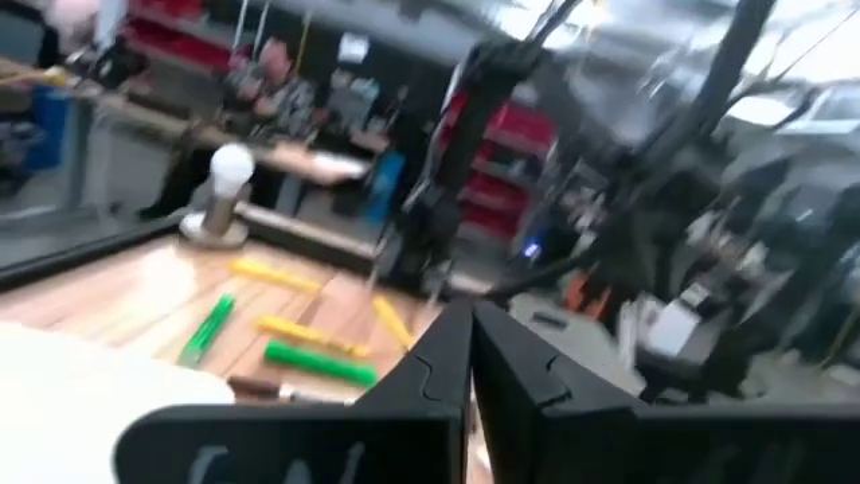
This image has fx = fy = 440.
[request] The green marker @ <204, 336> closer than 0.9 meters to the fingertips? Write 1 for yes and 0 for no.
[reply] 1
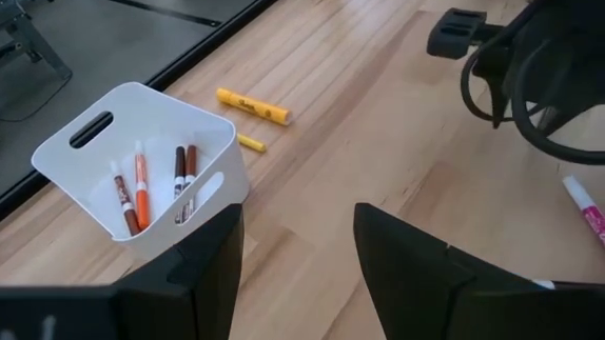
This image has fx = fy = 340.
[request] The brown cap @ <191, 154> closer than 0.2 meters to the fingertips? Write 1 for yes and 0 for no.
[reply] 0
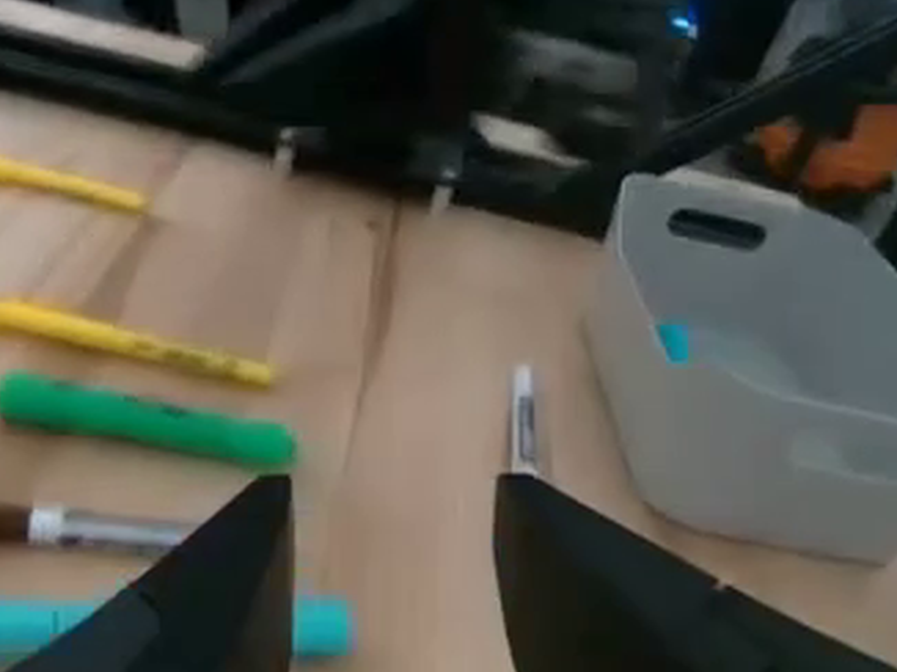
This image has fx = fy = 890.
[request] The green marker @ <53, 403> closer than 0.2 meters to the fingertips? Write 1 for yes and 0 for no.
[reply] 0
